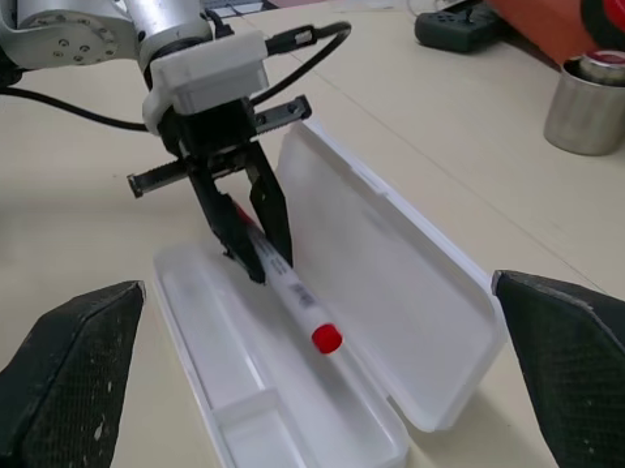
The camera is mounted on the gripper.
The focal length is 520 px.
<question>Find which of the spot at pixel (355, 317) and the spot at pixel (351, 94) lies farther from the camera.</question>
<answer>the spot at pixel (351, 94)</answer>
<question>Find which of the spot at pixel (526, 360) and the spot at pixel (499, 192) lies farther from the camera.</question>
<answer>the spot at pixel (499, 192)</answer>
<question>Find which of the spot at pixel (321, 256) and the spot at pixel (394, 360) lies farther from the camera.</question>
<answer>the spot at pixel (321, 256)</answer>
